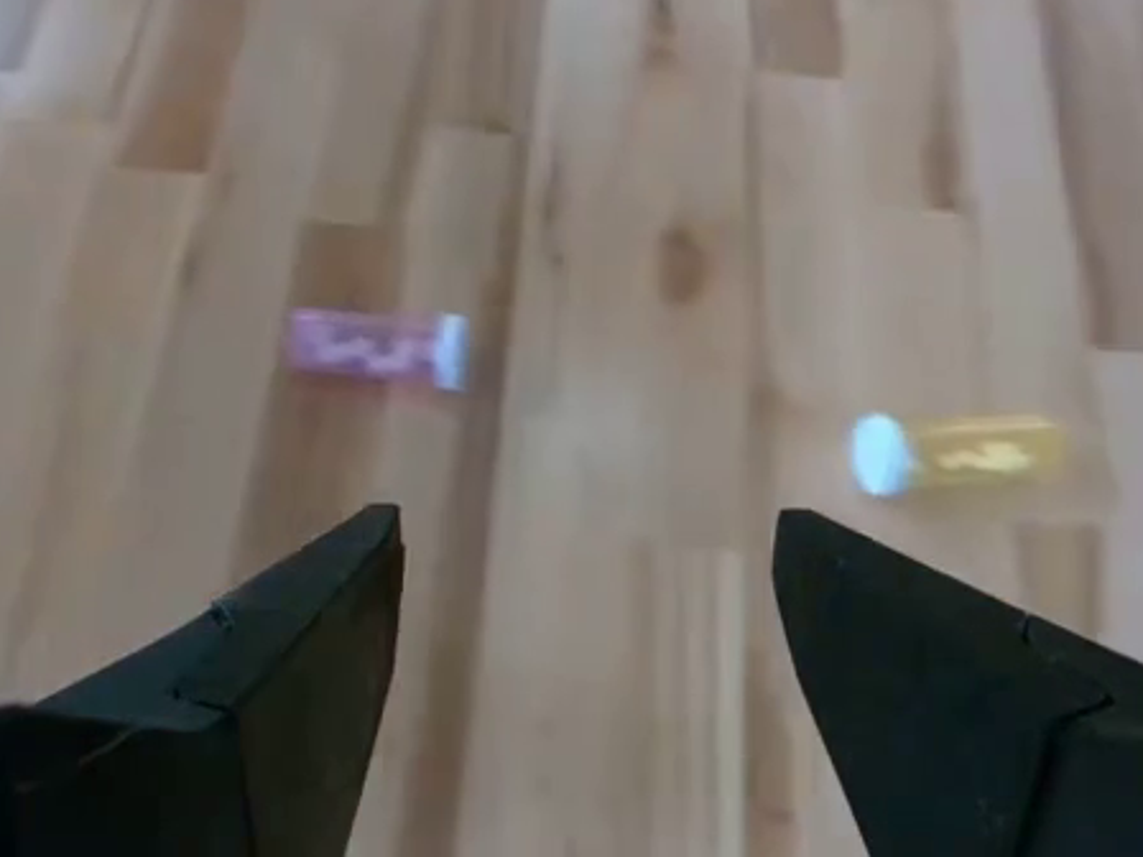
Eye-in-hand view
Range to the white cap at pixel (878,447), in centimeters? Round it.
Around 28 centimeters.
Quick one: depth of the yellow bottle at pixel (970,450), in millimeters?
Estimated at 298 millimeters.
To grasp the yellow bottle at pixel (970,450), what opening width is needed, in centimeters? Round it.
2 centimeters wide.
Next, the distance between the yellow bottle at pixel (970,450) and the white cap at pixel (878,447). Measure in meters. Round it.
0.04 meters or so.
